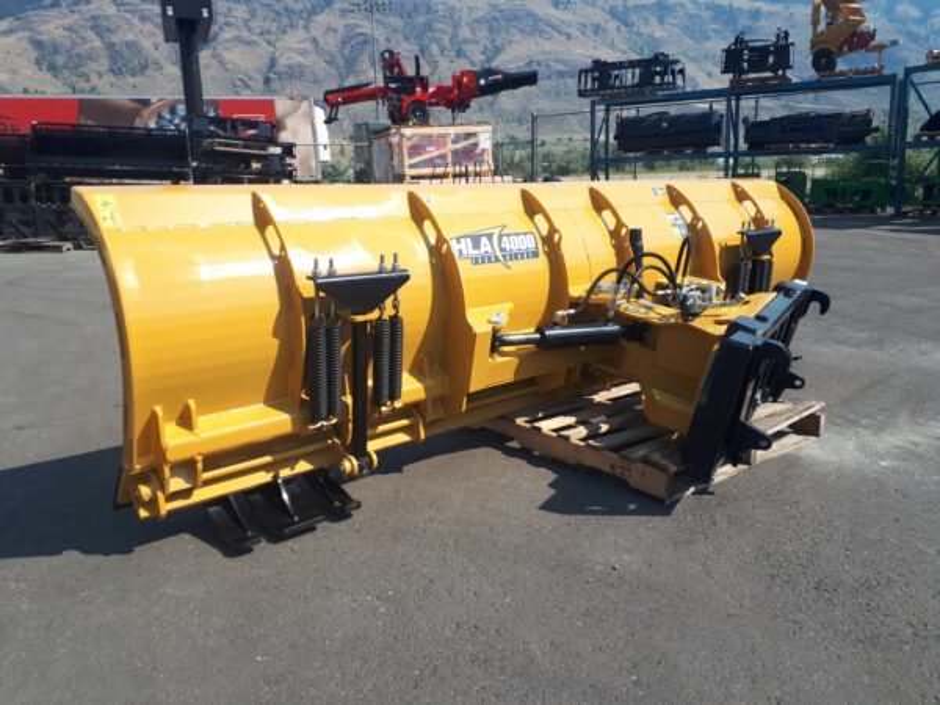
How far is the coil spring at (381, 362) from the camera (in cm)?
272.6
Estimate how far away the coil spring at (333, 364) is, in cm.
259.7
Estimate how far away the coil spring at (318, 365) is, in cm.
255.7
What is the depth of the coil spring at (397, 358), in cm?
276.6
